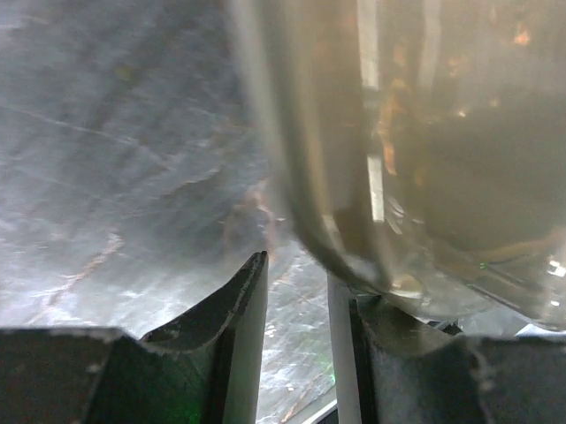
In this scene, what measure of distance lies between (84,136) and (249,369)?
0.078 m

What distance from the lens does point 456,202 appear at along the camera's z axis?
18.2cm

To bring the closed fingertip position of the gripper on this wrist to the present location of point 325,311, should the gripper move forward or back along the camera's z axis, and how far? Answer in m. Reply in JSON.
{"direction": "forward", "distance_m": 0.056}

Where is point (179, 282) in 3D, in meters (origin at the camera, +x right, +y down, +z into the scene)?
(-0.040, 0.028, 0.152)

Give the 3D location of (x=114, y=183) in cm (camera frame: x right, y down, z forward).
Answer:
(-5.2, -0.9, 12.0)

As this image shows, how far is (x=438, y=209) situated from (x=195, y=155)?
0.119 metres

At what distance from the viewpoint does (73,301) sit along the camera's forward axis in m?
0.137

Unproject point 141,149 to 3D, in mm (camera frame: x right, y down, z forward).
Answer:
(-43, -19, 117)

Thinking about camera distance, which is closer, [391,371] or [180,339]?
[391,371]

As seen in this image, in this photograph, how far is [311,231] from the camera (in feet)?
0.533

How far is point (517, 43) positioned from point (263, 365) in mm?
193

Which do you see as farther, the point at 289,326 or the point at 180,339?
the point at 289,326

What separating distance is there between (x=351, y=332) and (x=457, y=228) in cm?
13.6

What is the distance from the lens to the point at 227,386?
0.210 ft

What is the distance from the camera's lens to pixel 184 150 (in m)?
0.123

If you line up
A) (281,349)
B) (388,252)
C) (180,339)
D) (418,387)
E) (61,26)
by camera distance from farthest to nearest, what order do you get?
(281,349) → (388,252) → (61,26) → (180,339) → (418,387)

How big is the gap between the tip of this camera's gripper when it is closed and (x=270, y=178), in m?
0.034

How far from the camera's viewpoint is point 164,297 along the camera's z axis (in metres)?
0.153

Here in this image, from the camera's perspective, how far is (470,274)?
0.709ft

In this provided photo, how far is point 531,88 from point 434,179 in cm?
5.6

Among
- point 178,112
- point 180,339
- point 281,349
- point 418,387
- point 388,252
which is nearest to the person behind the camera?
point 418,387

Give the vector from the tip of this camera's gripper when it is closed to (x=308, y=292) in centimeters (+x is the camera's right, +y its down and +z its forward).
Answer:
(0.7, 2.1, 4.1)

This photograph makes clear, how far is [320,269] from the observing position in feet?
0.606

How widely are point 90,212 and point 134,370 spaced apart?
97 millimetres

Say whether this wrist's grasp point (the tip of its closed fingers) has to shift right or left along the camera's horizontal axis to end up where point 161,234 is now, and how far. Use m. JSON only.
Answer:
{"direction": "left", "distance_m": 0.049}

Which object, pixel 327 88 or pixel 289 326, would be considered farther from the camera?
pixel 289 326

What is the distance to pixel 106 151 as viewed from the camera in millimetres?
113
